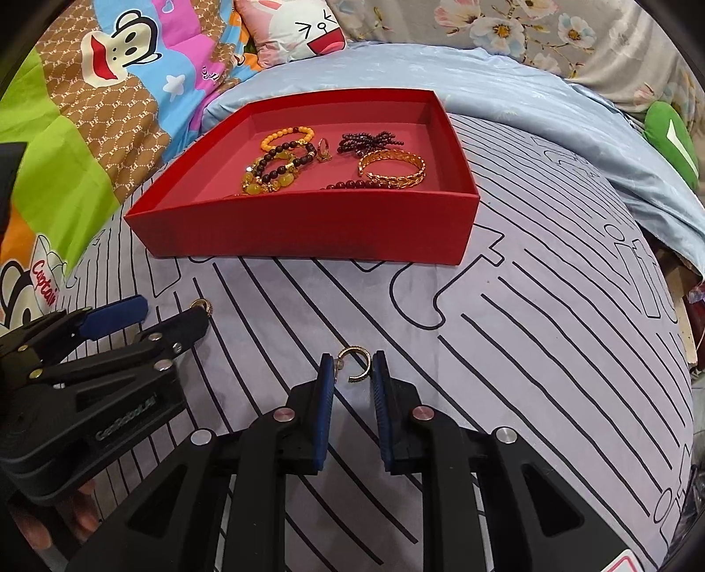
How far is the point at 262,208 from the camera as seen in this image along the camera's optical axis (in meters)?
0.134

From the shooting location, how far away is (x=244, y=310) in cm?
15.3

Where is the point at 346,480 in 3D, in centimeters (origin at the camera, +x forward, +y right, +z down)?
(9.9, -0.3, 8.0)

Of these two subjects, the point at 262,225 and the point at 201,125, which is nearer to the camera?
the point at 262,225

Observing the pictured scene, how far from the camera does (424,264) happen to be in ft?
0.517

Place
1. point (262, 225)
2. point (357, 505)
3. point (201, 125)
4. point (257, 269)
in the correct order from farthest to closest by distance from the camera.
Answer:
point (201, 125) → point (257, 269) → point (262, 225) → point (357, 505)

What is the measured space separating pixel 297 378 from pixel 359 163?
0.181m

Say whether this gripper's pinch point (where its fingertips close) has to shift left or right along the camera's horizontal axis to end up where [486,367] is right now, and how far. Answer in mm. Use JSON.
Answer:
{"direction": "right", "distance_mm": 64}

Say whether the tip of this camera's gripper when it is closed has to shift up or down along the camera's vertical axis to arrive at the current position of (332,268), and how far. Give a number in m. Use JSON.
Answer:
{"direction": "up", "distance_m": 0.053}

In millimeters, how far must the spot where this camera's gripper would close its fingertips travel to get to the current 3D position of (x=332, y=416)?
25

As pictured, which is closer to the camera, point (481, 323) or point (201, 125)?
point (481, 323)

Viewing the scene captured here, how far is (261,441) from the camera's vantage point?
0.209ft

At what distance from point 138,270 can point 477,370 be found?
266 mm

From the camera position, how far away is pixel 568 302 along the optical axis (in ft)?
0.435

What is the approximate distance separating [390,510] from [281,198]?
15.4cm

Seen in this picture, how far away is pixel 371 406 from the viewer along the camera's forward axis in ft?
0.387

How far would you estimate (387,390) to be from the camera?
9.4cm

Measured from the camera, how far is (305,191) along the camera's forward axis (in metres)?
0.124

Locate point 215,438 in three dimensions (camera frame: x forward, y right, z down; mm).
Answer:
(63, -39, 41)

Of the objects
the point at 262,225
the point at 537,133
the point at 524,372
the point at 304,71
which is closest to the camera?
the point at 524,372

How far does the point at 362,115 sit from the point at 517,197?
21.2cm

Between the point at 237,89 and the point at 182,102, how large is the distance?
0.443 ft

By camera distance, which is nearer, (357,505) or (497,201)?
(357,505)

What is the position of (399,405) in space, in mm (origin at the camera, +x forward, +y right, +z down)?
(87, 16, 37)

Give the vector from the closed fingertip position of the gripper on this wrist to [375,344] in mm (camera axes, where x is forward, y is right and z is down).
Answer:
(5, 10, -12)

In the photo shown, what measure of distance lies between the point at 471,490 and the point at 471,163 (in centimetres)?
26.2

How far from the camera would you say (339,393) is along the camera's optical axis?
12.3cm
